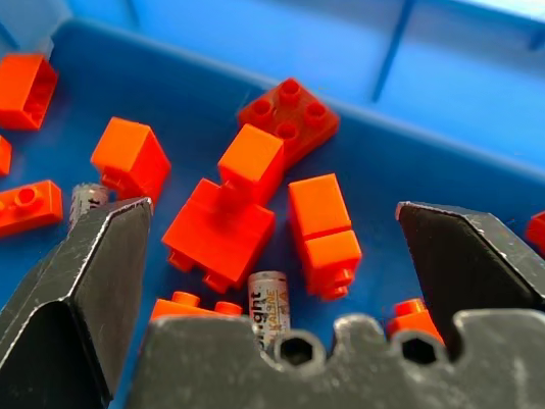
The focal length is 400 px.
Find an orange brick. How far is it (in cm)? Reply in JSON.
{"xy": [13, 211], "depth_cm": 15.1}
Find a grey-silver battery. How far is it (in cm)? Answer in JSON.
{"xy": [267, 286], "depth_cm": 13.3}
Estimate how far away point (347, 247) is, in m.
0.12
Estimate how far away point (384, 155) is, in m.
0.17
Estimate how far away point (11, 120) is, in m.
0.17
